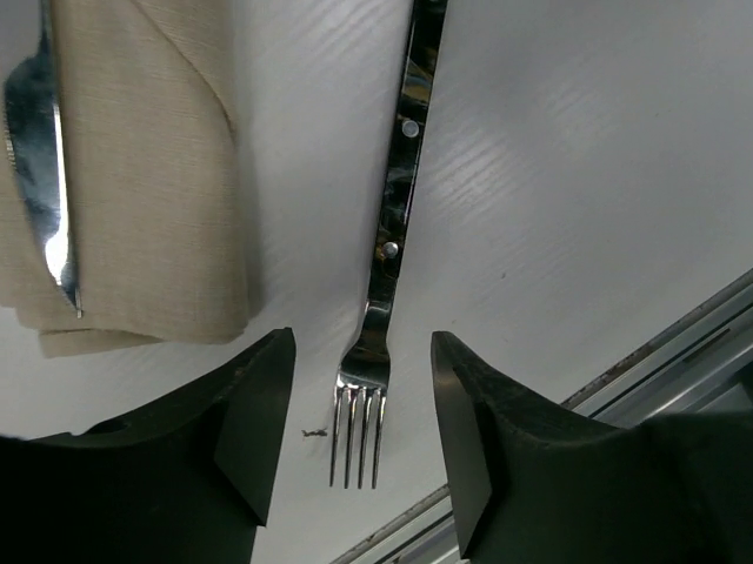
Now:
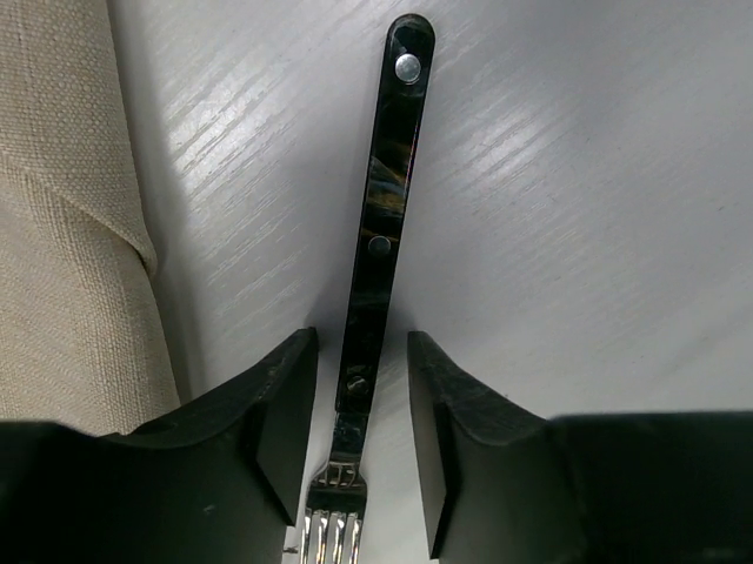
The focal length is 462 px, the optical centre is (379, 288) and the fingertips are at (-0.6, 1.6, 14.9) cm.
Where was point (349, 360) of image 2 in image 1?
[383, 228]
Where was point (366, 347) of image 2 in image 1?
[397, 216]
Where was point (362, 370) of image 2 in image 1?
[395, 239]
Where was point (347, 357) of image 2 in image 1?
[382, 225]
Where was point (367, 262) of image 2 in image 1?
[400, 141]
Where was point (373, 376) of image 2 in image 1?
[403, 244]
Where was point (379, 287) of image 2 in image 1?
[408, 164]
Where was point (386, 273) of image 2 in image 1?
[415, 152]
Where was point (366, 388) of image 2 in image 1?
[397, 253]
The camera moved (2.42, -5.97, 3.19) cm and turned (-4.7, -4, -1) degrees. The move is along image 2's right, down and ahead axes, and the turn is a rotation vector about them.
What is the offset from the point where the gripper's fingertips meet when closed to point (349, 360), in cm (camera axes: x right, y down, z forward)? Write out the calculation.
In image 1: (383, 228)
Lens distortion: small
With the camera's turn undone = (383, 228) rotated by (4.7, 4, 1) degrees = (417, 189)
Disparity in y = 189 - 360 = -171 px
Pixels from centre = 189 - 288 = -99 px
Depth = (focal length × move down - pixels from centre × move ahead) / disparity = (462 × (-5.97) - (-99) × 3.19) / (-171) = (-2758.14 - (-315.81)) / (-171) = -2442.33 / (-171) = 14.3 cm
Right of the camera = (x - centre x) × depth / focal length = (349 - 379) × 14.3 / 462 = -0.9 cm
Down from the camera = (y - centre y) × depth / focal length = (360 - 288) × 14.3 / 462 = 2.2 cm
Offset = (right, down, depth) - fingertips = (-0.9, 2.2, 14.3) - (-0.6, 1.6, 14.9) = (-0.3, 0.6, -0.6) cm
Between the fingers? yes
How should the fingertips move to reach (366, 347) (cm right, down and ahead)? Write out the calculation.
In image 1: (397, 216)
Lens distortion: small
With the camera's turn undone = (397, 216) rotated by (4.7, 4, 1) degrees = (432, 177)
Disparity in y = 177 - 347 = -170 px
Pixels from centre = 177 - 288 = -111 px
Depth = (focal length × move down - pixels from centre × move ahead) / disparity = (462 × (-5.97) - (-111) × 3.19) / (-170) = (-2758.14 - (-354.09)) / (-170) = -2404.05 / (-170) = 14.1 cm
Right of the camera = (x - centre x) × depth / focal length = (366 - 379) × 14.1 / 462 = -0.4 cm
Down from the camera = (y - centre y) × depth / focal length = (347 - 288) × 14.1 / 462 = 1.8 cm
Offset = (right, down, depth) - fingertips = (-0.4, 1.8, 14.1) - (-0.6, 1.6, 14.9) = (0.2, 0.2, -0.8) cm
Between the fingers? yes
